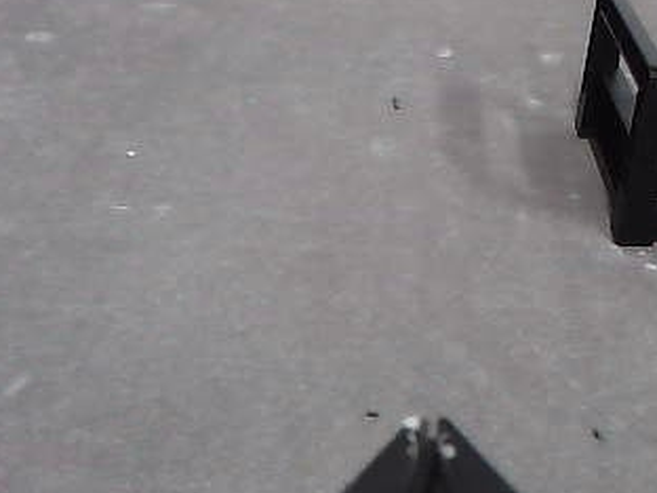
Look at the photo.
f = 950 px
Work out how far the spot at [531, 45] is from the camera's viewpoint. Measure in millimetres.
=> about 595mm
Camera distance of the spot at [525, 466]? Measure in millimetres.
=> about 290mm
Camera-to-spot at [655, 239] range? Measure in millimetres.
=> about 399mm
Which is nearest the camera out of the spot at [125, 424] and the spot at [559, 129]?
=> the spot at [125, 424]
